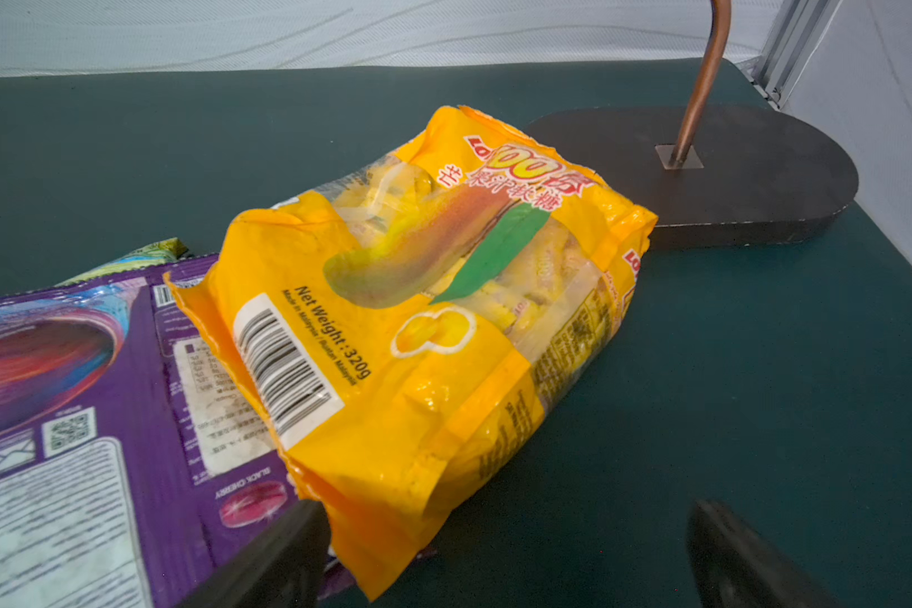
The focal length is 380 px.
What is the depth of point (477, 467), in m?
0.123
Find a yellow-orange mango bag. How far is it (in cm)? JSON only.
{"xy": [402, 308], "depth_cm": 14.2}
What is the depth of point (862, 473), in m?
0.163
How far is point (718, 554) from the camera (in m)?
0.078
